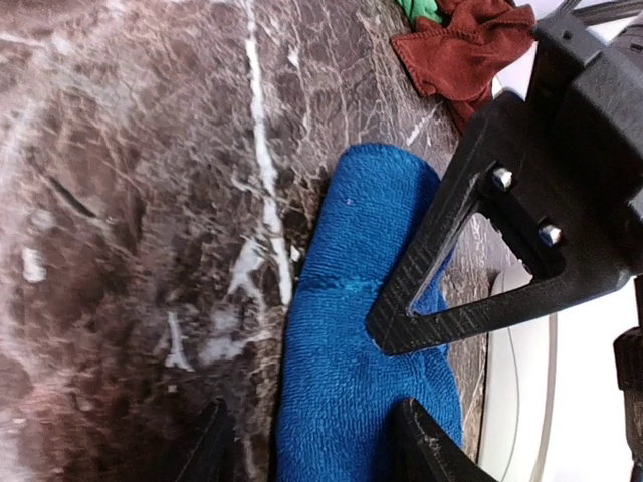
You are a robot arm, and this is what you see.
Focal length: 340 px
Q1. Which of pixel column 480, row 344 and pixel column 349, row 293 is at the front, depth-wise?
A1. pixel column 349, row 293

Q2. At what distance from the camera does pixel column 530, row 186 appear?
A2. 8.0 centimetres

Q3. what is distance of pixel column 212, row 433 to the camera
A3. 7.2 centimetres

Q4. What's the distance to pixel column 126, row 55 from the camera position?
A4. 8.5 centimetres

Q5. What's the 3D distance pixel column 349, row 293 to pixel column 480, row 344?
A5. 24.2 centimetres

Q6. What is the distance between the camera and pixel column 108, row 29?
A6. 8.0 centimetres

